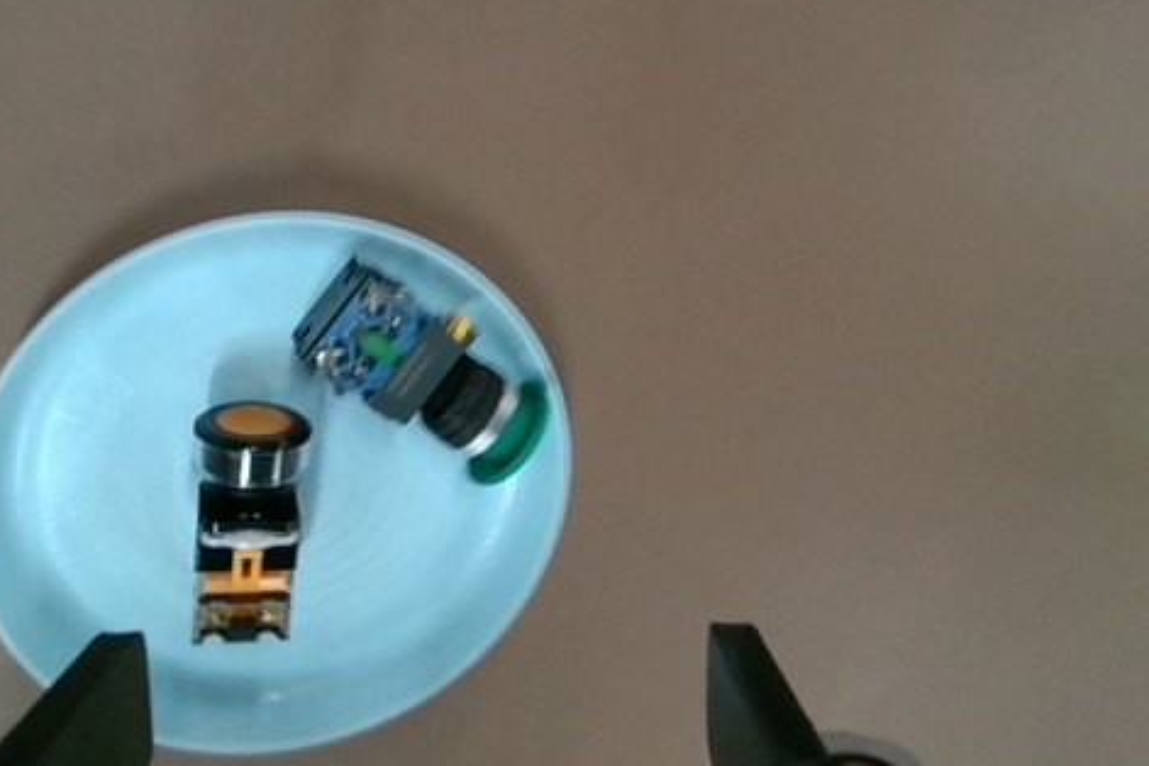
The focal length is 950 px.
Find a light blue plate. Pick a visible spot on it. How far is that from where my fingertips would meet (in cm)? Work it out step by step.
Where the fingertips would meet: pixel (433, 646), depth ≈ 16.4 cm
Light blue plate: pixel (423, 559), depth ≈ 33.5 cm
Forward = object depth − fingertip depth = 33.5 − 16.4 = 17.1 cm
Right of the fingertips ≈ -1.4 cm
Down from the fingertips ≈ 3.4 cm
Straight-line distance = √(forward² + right² + down²) = √(17.1² + (-1.4)² + 3.4²) = 17.5 cm
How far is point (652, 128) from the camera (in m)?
0.318
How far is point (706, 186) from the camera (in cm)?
33.0
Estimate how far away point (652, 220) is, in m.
0.327
